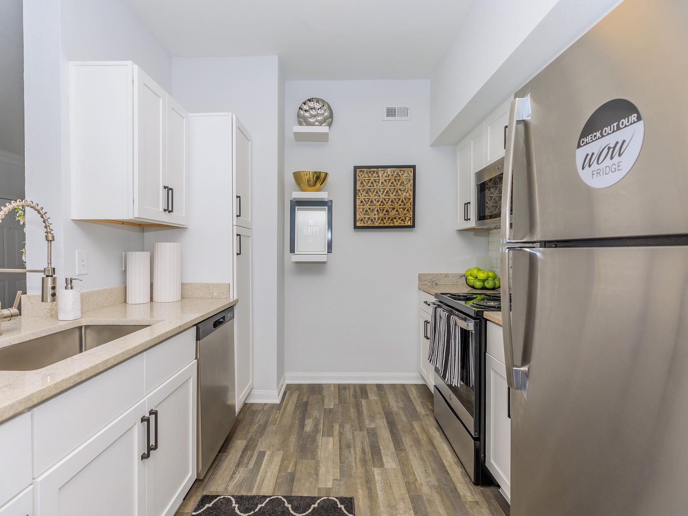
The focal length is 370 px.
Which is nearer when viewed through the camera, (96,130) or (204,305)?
(96,130)

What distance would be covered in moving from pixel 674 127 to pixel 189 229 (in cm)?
255

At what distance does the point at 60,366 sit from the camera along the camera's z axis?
106 centimetres

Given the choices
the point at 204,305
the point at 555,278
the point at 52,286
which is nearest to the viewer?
the point at 555,278

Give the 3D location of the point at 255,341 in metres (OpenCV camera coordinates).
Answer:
(-0.73, 0.68, 3.02)

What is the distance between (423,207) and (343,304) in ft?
3.93

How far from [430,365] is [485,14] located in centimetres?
247

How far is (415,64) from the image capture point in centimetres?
316

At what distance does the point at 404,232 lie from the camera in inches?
138

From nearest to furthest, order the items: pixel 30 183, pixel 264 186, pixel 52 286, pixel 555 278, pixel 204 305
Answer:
pixel 555 278 → pixel 52 286 → pixel 30 183 → pixel 204 305 → pixel 264 186

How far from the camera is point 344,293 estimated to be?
3.52m

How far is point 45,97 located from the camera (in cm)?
181

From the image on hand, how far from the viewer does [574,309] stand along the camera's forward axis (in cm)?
81

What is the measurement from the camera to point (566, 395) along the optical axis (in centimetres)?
84

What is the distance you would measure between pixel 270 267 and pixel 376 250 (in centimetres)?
105

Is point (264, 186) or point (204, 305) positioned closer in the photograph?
point (204, 305)

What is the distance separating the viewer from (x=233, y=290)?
2.57 m

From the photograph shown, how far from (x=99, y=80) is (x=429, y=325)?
264 cm

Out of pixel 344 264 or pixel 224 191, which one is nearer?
pixel 224 191

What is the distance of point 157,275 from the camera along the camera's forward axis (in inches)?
94.1

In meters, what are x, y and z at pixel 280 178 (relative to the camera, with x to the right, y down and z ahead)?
(-0.55, -0.68, 3.17)

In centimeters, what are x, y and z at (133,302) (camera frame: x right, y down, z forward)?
(-133, 28, 232)

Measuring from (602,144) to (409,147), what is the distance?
9.50ft
